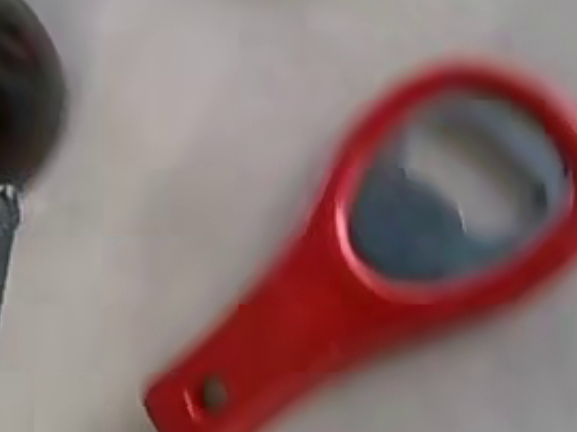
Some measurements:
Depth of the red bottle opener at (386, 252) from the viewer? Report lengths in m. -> 0.153 m.
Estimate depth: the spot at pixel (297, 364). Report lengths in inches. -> 5.8 in.
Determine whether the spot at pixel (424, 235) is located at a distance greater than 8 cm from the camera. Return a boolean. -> True
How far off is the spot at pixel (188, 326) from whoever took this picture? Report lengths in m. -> 0.155 m.
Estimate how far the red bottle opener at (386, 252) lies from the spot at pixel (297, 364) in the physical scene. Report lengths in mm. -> 26 mm.
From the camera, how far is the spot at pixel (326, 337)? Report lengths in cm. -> 14.7 cm.
